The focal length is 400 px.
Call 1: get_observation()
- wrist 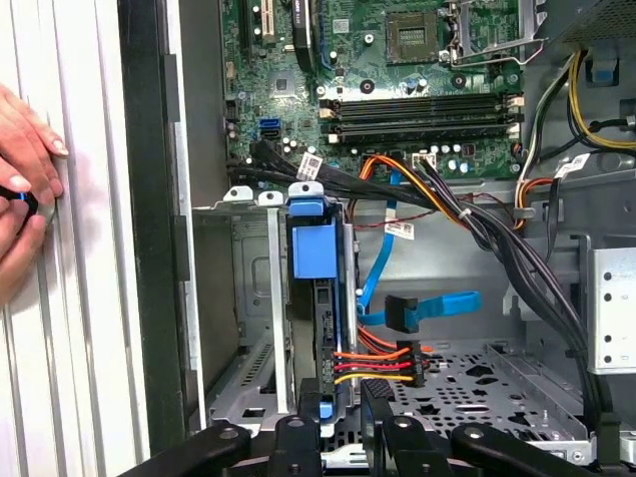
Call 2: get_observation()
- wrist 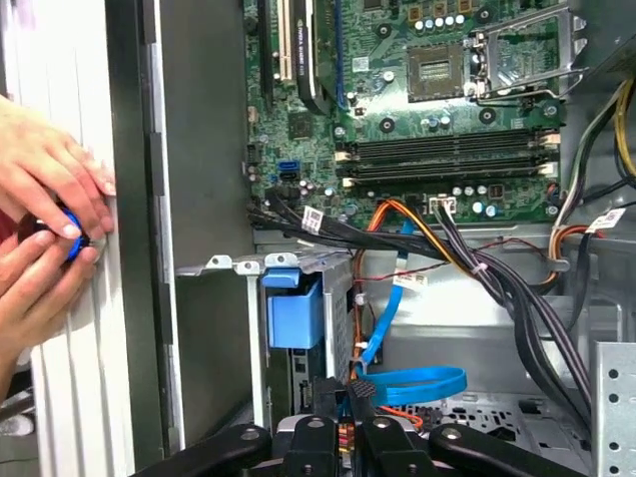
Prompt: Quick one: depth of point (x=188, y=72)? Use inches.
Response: ~9.3 inches

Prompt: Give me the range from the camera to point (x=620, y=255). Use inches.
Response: ~8.2 inches

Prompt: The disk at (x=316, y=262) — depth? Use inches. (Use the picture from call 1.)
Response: ~7.8 inches

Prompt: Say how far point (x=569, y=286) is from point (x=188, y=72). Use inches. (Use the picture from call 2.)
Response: ~10.9 inches

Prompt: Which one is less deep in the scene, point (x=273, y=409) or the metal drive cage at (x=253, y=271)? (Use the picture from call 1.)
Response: point (x=273, y=409)

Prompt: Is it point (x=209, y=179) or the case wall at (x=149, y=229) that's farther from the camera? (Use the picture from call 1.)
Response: point (x=209, y=179)

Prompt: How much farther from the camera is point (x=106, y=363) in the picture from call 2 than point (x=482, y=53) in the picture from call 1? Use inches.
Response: 4.2 inches

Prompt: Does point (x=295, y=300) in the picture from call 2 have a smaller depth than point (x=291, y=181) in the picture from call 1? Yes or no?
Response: yes

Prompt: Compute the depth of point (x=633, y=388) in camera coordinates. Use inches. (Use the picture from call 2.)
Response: ~6.2 inches

